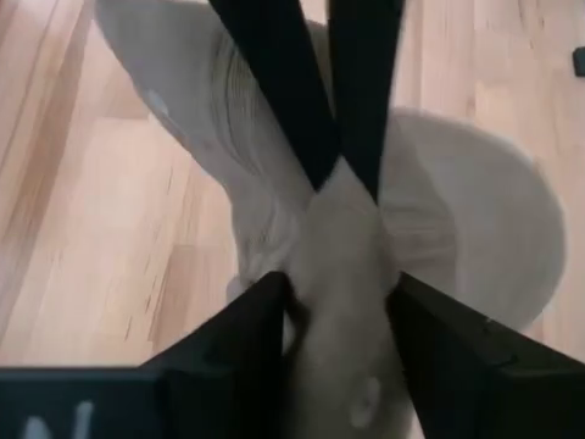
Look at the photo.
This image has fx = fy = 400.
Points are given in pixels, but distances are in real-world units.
Question: Distance of pixel (333, 145) relative to pixel (178, 149)?
Answer: 0.280 meters

Question: Distance of pixel (326, 220) from the lens?
Answer: 0.084 meters

Question: depth of pixel (178, 149) relative to pixel (323, 407), how much more
Answer: 0.245 meters

Question: depth from camera for pixel (333, 145)
Answer: 0.075 meters

Question: Estimate how far from the lens pixel (133, 362) is.
Answer: 0.282 meters

Question: Guess how far pixel (77, 244) is from the lens.
Answer: 0.311 meters

